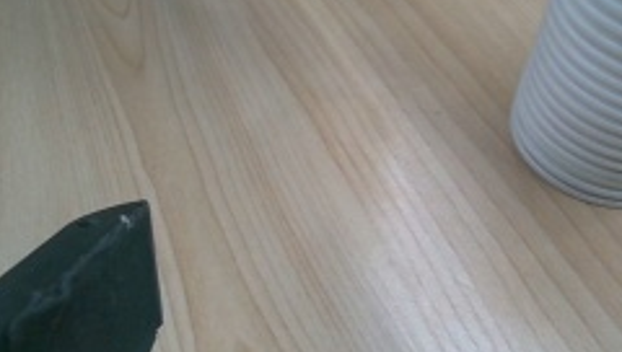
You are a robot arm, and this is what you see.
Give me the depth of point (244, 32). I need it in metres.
0.267 m
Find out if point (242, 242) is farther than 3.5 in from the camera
Yes
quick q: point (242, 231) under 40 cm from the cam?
Yes
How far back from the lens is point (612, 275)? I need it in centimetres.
18.0 cm
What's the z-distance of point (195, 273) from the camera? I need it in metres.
0.192 m
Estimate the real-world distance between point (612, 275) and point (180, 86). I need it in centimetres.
18.4 cm
